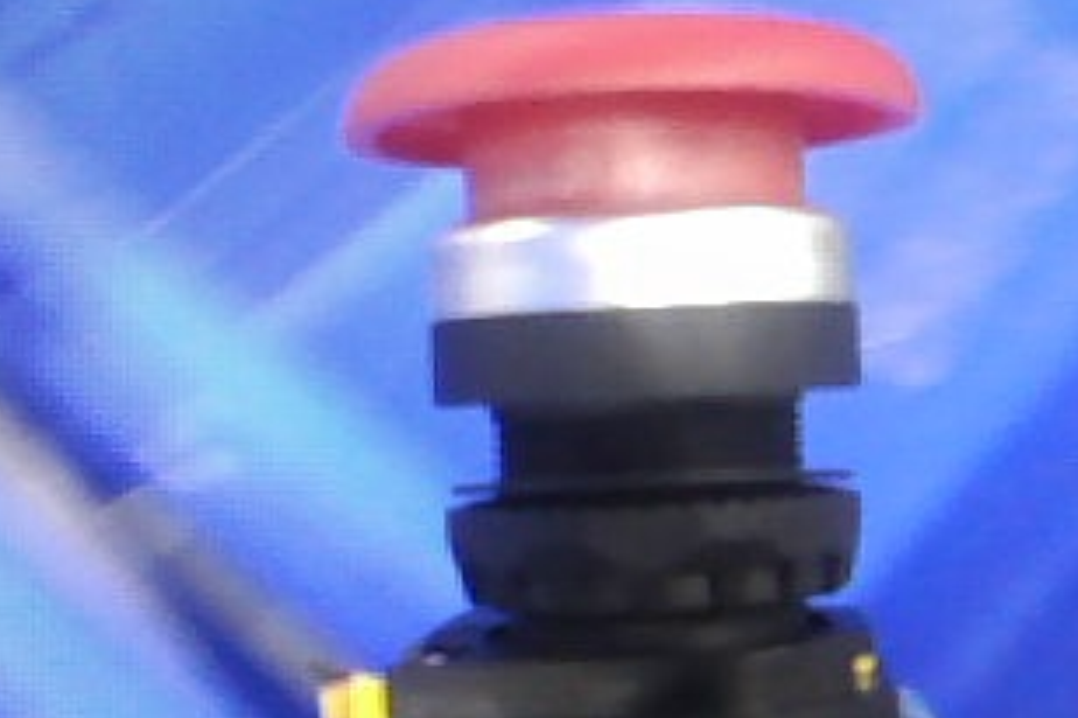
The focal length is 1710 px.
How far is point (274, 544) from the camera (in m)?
0.27
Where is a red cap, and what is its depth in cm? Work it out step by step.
Pixel: (638, 113)
Endpoints: (344, 123), (918, 104)
Apparent span = √((918 − 344)² + (123 − 104)²) = 574 px
Actual span ≈ 3.7 cm
Depth = focal length × actual span ÷ apparent span = 1710 × 3.7 ÷ 574 = 11.0 cm
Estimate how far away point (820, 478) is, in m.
0.12
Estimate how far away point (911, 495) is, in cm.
44.3
